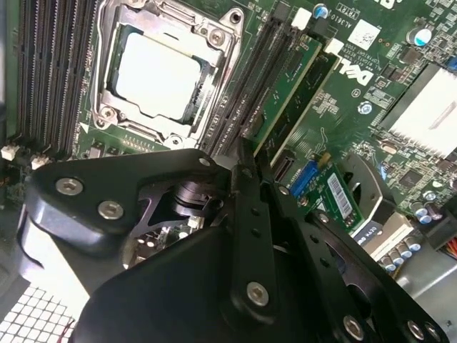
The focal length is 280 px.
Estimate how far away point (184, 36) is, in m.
0.153
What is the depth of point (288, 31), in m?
0.151
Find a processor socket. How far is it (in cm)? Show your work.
Position in the image: (170, 57)
Endpoints: (97, 66), (227, 80)
Apparent size = sqrt((227 - 97)^2 + (80 - 66)^2) = 131 px
Physical size: about 7.7 cm
Depth = focal length * physical size / apparent size = 280 * 7.7 / 131 = 16.5 cm
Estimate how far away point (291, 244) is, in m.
0.098
